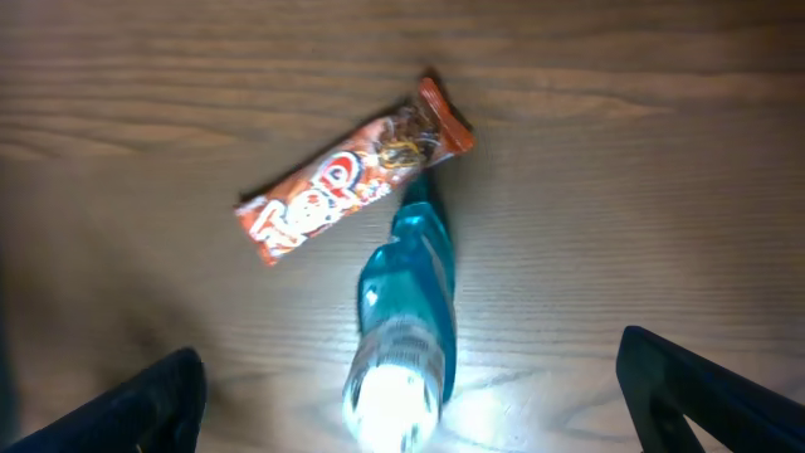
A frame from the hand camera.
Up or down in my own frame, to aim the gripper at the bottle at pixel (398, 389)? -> Down.
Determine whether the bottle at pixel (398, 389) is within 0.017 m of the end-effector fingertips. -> Nope.
